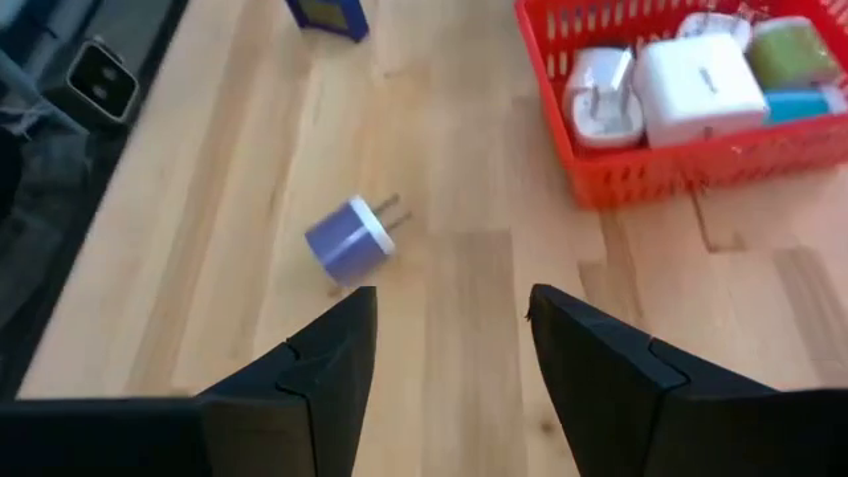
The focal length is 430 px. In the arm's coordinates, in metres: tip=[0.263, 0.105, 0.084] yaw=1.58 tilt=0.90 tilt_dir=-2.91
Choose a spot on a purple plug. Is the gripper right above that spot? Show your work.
Purple plug: at (347, 239)
Where the gripper would land: (505, 383)
Error right in the image ≈ -0.065 m
Error up in the image ≈ 0.063 m
Image right, in the arm's axes = (cos(yaw), sin(yaw)) = (cos(1.58), sin(1.58)) = (-0.009, 1.000)
Image up, in the arm's axes = (-sin(yaw), cos(yaw)) = (-1.000, -0.009)
Move = error right · image right + error up · image up = -0.065 · (-0.009, 1.000) + 0.063 · (-1.000, -0.009) = (-0.062, -0.066) m
New position = tip + move = (0.263, 0.105) + (-0.062, -0.066) = (0.201, 0.039) m
Length of the move = √((-0.062)² + (-0.066)²) = 0.091 m
Lined up (within 0.02 m)? 0.091 ≥ 0.02, so no
